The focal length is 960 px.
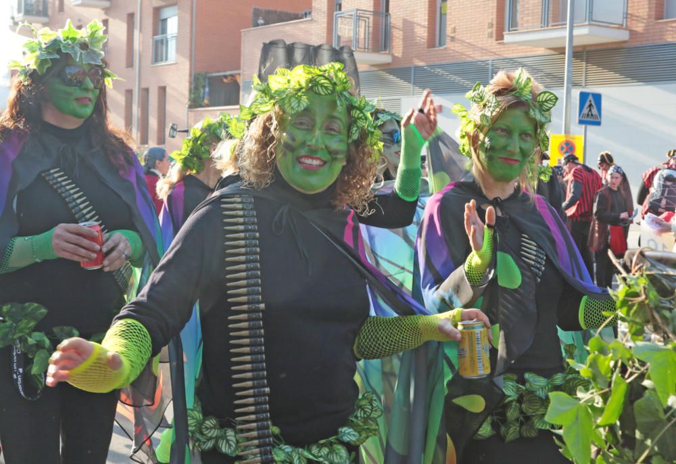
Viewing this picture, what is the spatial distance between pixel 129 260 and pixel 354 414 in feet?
5.27

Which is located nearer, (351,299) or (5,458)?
(351,299)

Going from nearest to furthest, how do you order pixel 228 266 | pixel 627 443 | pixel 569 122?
1. pixel 627 443
2. pixel 228 266
3. pixel 569 122

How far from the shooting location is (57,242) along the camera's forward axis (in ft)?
12.8

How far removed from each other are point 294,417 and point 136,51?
37906 millimetres

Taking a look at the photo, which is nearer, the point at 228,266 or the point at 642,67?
the point at 228,266

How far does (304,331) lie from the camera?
2961 mm

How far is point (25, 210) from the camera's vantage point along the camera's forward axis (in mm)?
4156

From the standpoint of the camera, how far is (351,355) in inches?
123

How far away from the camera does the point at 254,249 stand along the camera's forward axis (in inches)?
117

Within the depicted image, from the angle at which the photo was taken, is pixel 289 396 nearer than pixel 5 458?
Yes

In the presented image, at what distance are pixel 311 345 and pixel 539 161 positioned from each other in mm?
1802

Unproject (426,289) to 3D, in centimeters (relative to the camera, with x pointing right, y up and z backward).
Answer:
(35, -23, -386)

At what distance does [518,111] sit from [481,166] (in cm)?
27

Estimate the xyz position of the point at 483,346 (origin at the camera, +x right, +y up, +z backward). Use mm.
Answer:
(499, -394, -3309)

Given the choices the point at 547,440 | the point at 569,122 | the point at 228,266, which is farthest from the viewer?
the point at 569,122

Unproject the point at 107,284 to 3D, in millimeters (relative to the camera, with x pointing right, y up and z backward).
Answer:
(-1004, -228, -4184)

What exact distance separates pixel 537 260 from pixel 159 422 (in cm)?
203

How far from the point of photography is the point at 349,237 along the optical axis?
3.24m

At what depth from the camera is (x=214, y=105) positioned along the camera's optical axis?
37156 mm

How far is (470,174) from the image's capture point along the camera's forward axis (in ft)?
13.7

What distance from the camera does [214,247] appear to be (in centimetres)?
295

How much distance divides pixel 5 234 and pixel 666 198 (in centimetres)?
711
